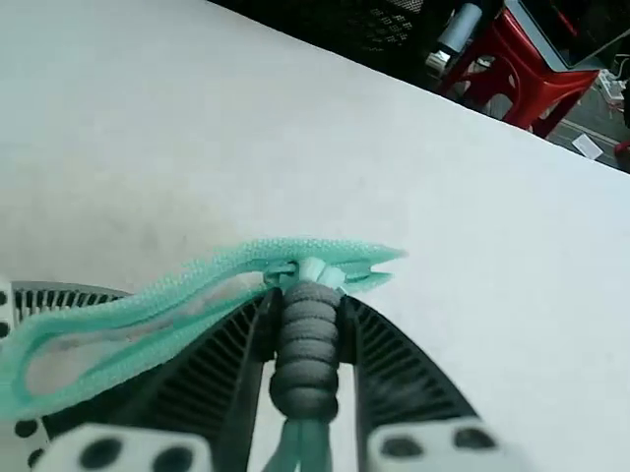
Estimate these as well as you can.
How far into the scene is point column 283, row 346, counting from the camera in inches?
4.9

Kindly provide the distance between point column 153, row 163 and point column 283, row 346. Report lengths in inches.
10.8

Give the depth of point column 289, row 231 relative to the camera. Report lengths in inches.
14.0

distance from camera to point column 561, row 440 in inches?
13.5

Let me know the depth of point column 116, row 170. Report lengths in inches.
13.5

